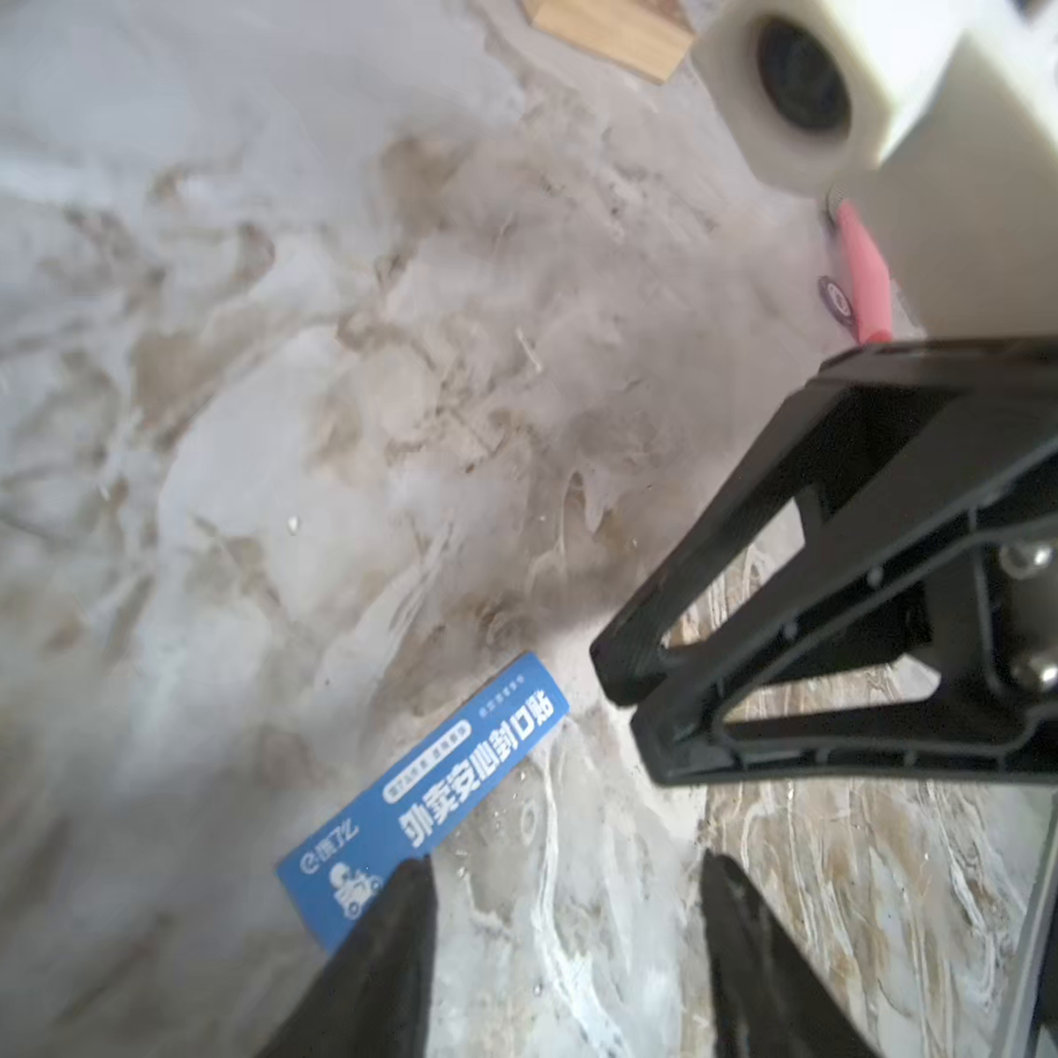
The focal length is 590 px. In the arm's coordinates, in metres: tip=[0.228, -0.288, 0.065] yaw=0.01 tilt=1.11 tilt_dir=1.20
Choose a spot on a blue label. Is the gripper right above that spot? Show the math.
Blue label: at (401, 817)
Where the gripper would land: (431, 892)
Error right in the picture ≈ -0.010 m
Error up in the picture ≈ 0.014 m
Picture right, in the arm's axes = (cos(yaw), sin(yaw)) = (cos(0.01), sin(0.01)) = (1.000, 0.010)
Picture up, in the arm's axes = (-sin(yaw), cos(yaw)) = (-0.010, 1.000)
Move = error right × picture right + error up × picture up = -0.010 × (1.000, 0.010) + 0.014 × (-0.010, 1.000) = (-0.010, 0.014) m
Goal = tip + move = (0.228, -0.288) + (-0.010, 0.014) = (0.218, -0.274) m
Distance to move = √((-0.010)² + 0.014²) = 0.017 m
Lined up (within 0.02 m)? 0.017 < 0.02, so yes
